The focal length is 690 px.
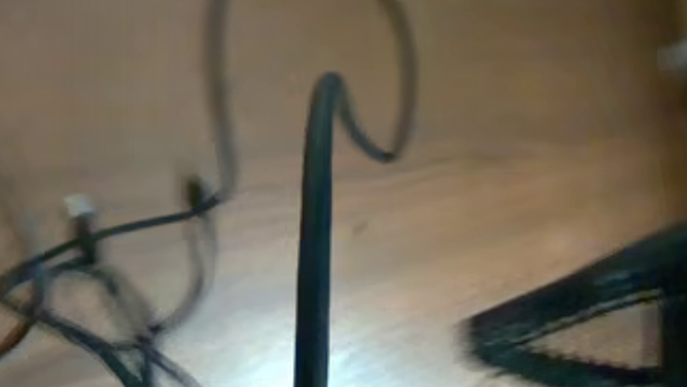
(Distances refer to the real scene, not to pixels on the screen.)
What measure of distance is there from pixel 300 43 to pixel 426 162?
0.137m

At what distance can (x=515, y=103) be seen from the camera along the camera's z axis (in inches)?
23.95

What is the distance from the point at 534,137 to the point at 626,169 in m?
0.176

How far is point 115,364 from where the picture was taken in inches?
13.65

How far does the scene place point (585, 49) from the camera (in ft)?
2.277

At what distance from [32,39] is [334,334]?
0.818 ft

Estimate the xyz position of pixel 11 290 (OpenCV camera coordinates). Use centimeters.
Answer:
(-15.6, 4.5, 31.6)

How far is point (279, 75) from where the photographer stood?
17.09 inches

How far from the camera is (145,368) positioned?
1.173 ft

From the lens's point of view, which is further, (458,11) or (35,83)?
(458,11)

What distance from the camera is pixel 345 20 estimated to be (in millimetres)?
475

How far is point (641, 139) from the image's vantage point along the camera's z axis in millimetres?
768

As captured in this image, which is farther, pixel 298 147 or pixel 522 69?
pixel 522 69

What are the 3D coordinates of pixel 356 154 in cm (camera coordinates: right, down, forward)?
(0.8, -2.6, 47.3)

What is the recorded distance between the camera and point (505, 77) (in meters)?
0.598

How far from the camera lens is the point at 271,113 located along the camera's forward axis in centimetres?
42.7

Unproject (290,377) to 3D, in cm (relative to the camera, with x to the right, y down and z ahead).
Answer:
(-3.3, 11.5, 42.3)

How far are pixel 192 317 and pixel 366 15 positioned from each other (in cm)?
24.3

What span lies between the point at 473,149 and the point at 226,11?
240mm

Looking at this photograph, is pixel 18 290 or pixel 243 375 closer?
pixel 18 290

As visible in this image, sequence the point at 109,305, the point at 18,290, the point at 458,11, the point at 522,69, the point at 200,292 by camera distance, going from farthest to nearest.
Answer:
the point at 522,69
the point at 458,11
the point at 200,292
the point at 109,305
the point at 18,290

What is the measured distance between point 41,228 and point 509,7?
0.438 m

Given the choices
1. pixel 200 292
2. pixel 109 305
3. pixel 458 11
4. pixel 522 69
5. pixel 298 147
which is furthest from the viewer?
pixel 522 69
